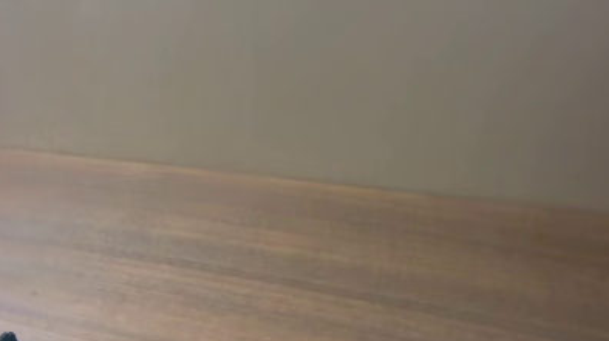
the spot at (592, 151) range from camera (inches): 22.3
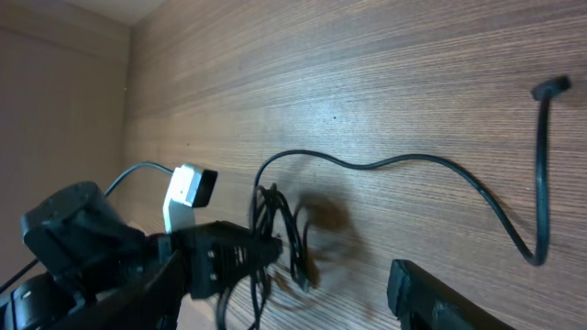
the spot at (120, 49) range from camera (inches): 33.3
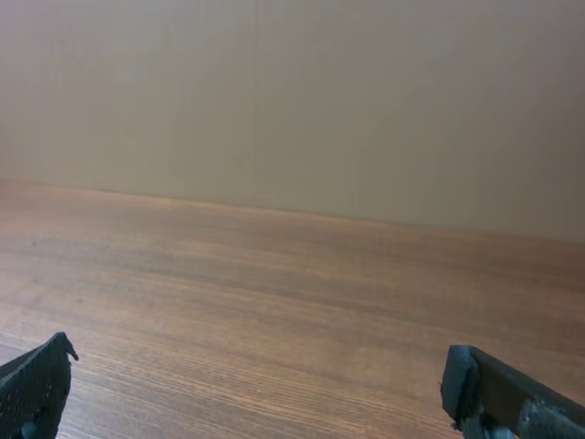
the spot at (150, 156) range from camera (inches): 26.8
